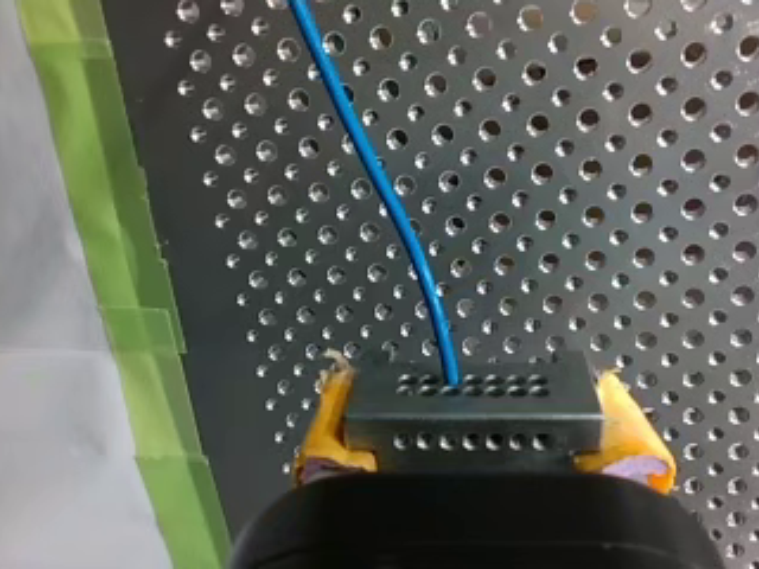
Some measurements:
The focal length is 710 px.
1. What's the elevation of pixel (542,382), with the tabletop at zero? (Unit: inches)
7.5 in.
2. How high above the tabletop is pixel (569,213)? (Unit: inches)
0.0 in.
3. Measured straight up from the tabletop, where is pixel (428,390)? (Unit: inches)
7.7 in.
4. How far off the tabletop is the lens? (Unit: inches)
11.7 in.
